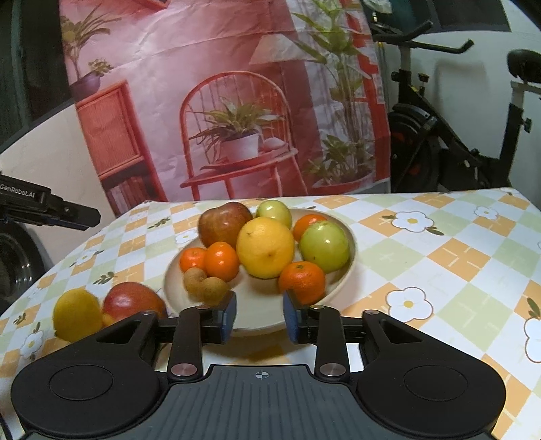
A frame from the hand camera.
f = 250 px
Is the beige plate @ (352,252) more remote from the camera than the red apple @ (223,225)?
No

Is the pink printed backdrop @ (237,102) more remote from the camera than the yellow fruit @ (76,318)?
Yes

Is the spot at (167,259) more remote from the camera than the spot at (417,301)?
Yes

